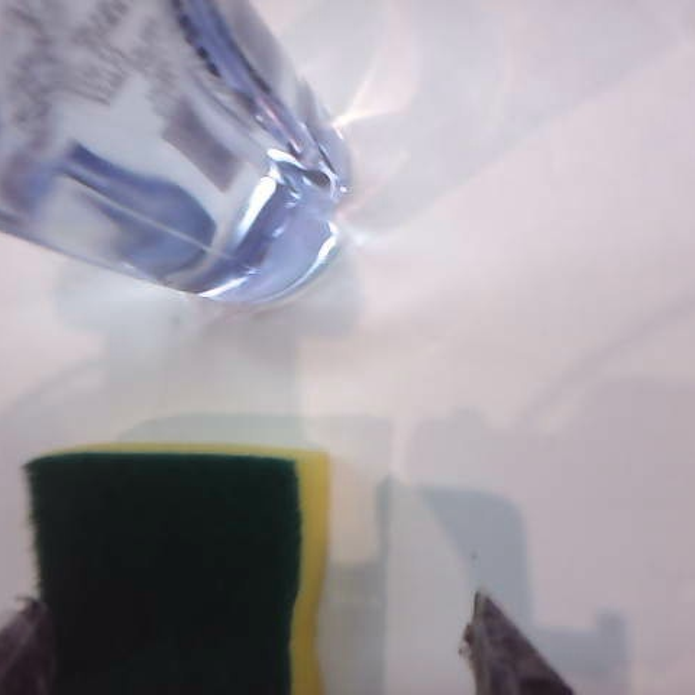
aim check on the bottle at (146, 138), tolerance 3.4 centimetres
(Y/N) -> N.
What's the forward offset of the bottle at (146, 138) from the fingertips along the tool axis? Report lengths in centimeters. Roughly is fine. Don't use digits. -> Four centimetres.
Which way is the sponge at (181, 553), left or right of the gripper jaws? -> Left.
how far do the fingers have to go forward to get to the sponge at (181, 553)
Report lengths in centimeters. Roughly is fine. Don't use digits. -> Four centimetres.
